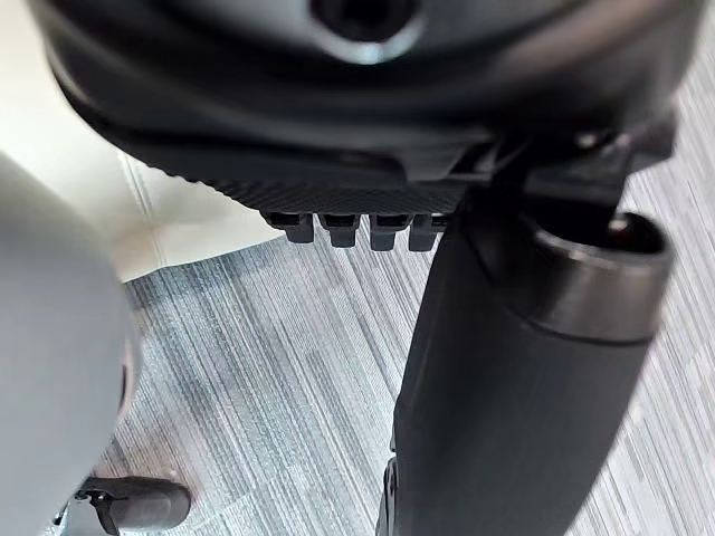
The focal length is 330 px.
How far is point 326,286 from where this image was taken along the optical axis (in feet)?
2.181

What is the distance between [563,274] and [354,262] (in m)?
0.659

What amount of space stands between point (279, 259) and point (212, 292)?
5.08 inches

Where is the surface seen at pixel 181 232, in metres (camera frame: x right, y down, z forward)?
(-0.204, -0.057, 0.360)

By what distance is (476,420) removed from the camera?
0.163ft

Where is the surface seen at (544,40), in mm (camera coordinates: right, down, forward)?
(21, -29, 40)

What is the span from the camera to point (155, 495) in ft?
1.617

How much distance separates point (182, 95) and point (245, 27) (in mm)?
12

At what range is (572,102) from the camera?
4.4cm

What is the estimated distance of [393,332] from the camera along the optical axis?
2.351ft

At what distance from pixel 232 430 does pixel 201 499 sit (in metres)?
0.112

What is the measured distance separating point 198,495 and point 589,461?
66.3cm

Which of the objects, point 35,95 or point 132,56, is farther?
point 35,95

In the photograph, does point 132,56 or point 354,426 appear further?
point 354,426

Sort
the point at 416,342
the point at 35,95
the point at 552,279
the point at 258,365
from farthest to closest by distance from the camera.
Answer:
the point at 258,365 > the point at 35,95 > the point at 416,342 > the point at 552,279

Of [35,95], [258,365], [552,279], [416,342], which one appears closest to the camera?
[552,279]

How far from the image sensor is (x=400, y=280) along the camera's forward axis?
73.7 centimetres

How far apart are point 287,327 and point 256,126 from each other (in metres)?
0.606

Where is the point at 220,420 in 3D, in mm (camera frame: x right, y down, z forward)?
(-255, 228, 566)

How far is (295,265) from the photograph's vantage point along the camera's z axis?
643 mm

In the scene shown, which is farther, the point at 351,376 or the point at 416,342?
the point at 351,376

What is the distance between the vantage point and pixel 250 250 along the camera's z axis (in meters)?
0.612

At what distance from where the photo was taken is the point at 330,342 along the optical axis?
2.153 ft
